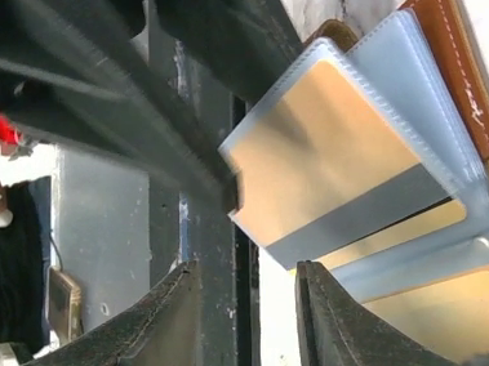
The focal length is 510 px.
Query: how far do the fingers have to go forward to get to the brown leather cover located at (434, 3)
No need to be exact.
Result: about 6 cm
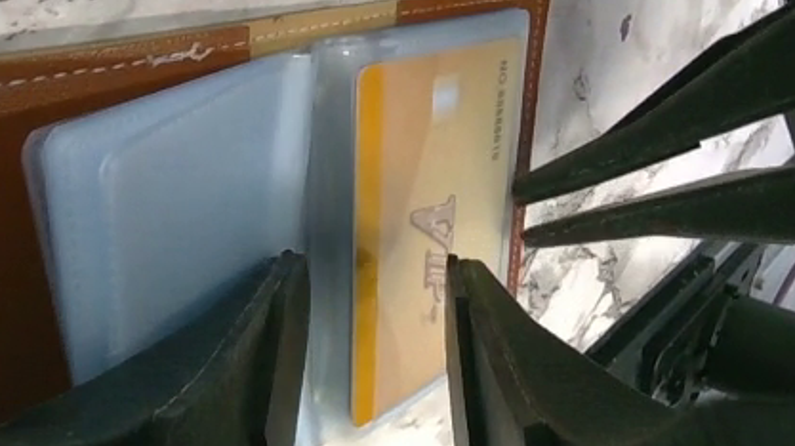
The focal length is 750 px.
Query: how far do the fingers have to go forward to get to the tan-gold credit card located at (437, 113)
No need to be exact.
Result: about 3 cm
